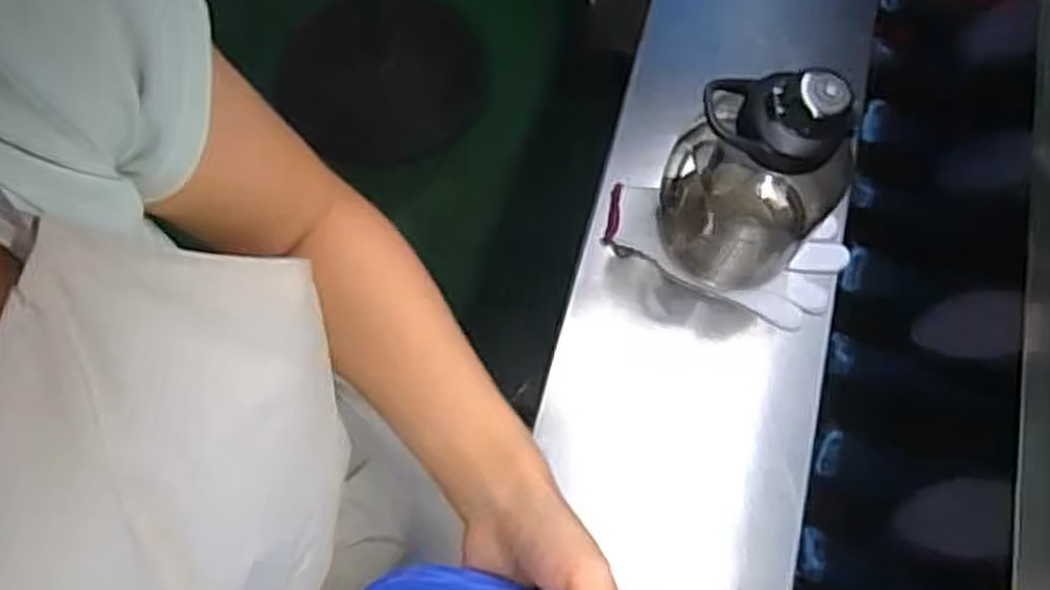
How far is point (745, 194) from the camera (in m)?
0.592
